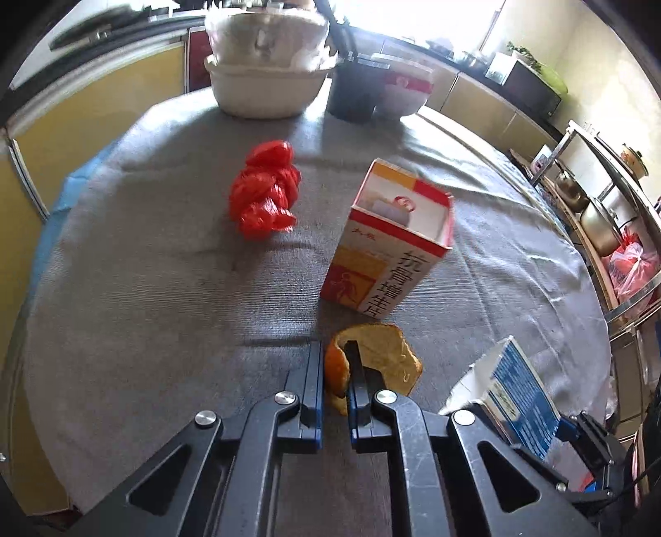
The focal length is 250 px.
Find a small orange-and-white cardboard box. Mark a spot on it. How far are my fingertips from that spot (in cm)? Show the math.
Where the fingertips would meet: at (329, 350), depth ≈ 13.1 cm
Small orange-and-white cardboard box: at (398, 230), depth ≈ 10.4 cm
Ahead = object depth − fingertip depth = 10.4 − 13.1 = -2.7 cm
Right of the fingertips ≈ 2.9 cm
Down from the fingertips ≈ -5.8 cm
Total distance = √(ahead² + right² + down²) = √((-2.7)² + 2.9² + (-5.8)²) = 7.0 cm
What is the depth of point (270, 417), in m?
0.069
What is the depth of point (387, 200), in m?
0.115
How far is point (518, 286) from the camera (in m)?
0.229
